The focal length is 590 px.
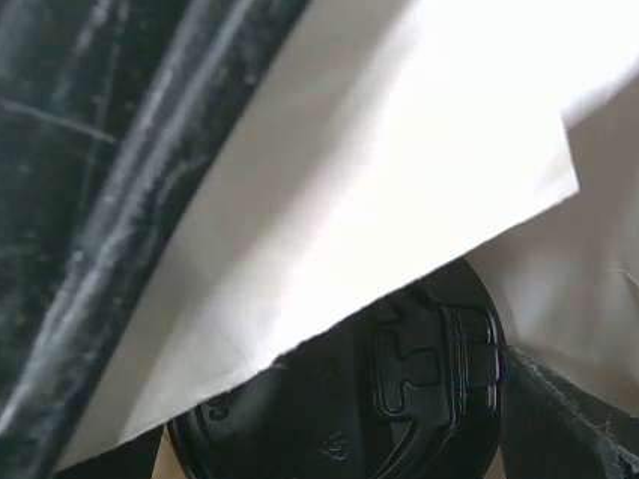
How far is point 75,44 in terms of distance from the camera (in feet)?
0.11

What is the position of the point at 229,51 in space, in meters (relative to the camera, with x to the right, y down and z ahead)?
(-0.005, -0.011, 0.034)

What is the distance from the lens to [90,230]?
3.5 cm

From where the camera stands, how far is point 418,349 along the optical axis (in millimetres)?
123

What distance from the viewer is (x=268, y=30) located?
3.4 cm

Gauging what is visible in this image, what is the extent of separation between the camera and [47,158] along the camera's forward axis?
0.03 metres

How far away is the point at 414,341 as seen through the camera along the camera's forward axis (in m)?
0.12

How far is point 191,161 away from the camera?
35mm

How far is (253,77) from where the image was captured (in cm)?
3.4

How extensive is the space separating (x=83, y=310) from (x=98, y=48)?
15 mm

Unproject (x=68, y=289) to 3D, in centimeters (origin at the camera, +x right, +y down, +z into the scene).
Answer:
(-1.5, 0.3, 3.6)

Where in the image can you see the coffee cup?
(331, 427)
